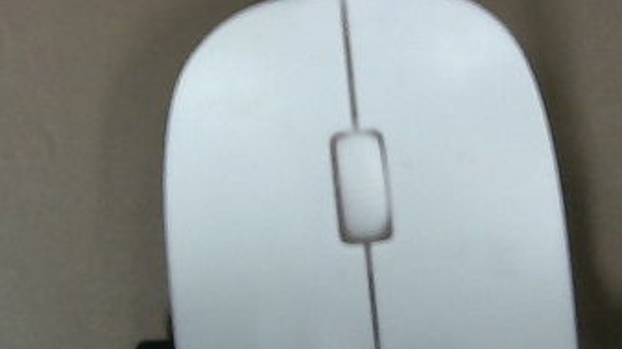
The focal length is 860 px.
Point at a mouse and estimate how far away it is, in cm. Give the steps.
Location: (373, 311)
Opposite edges: (169, 259), (565, 233)
Size in the image = sqrt((565 - 169)^2 + (259 - 233)^2) = 397 px
True size ≈ 5.8 cm
Depth = focal length * true size / size in the image = 860 * 5.8 / 397 = 12.6 cm
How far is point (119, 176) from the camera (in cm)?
14.3
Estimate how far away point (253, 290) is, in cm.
12.4
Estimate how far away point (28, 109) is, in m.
0.141
